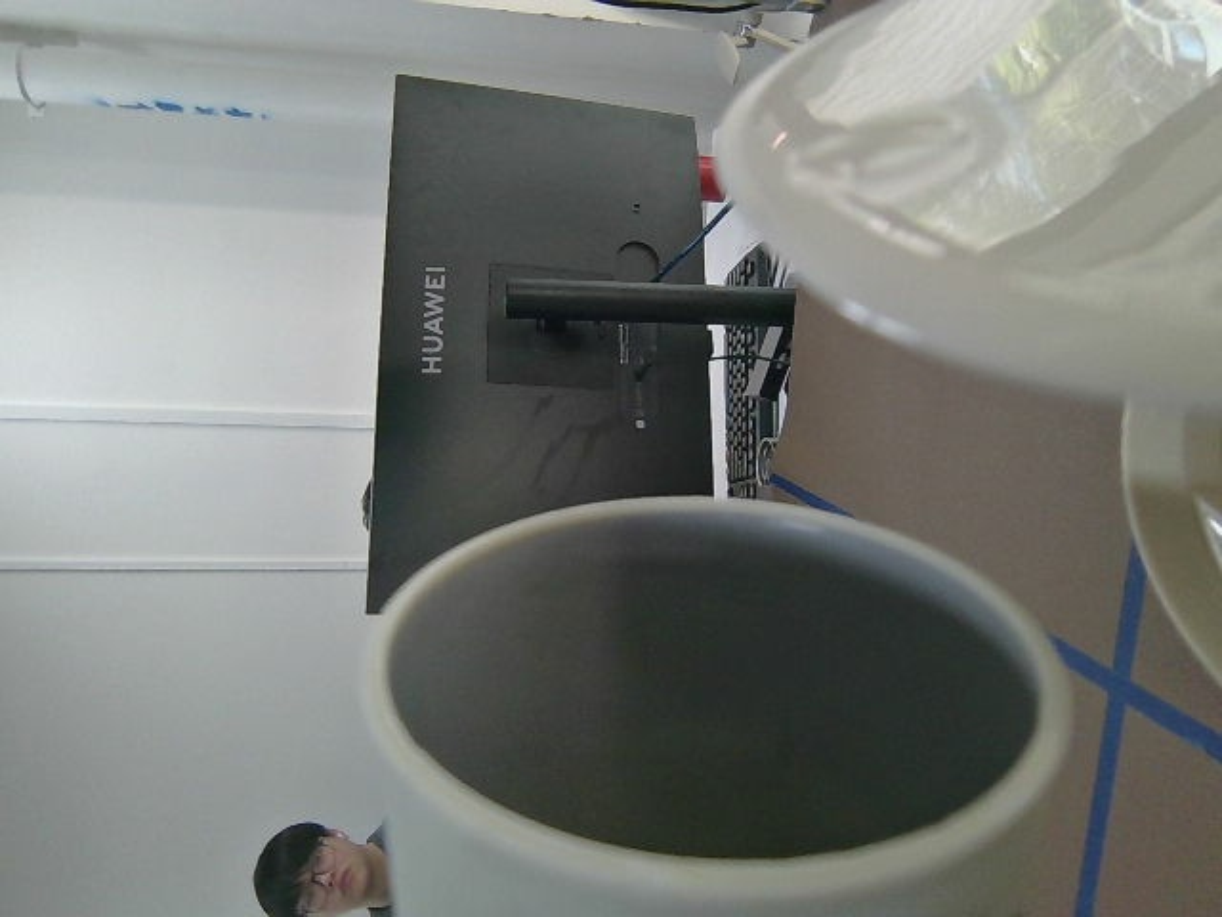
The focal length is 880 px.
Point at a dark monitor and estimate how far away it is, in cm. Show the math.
Position in the image: (510, 419)
Endpoints: (381, 344), (705, 360)
Size in pixels = √((705 - 381)² + (360 - 344)²) = 324 px
Actual size ≈ 31.1 cm
Distance = focal length × actual size / size in pixels = 880 × 31.1 / 324 = 84.5 cm
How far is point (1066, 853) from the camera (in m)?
0.389
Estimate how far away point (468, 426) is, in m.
0.808
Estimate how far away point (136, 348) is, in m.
2.450
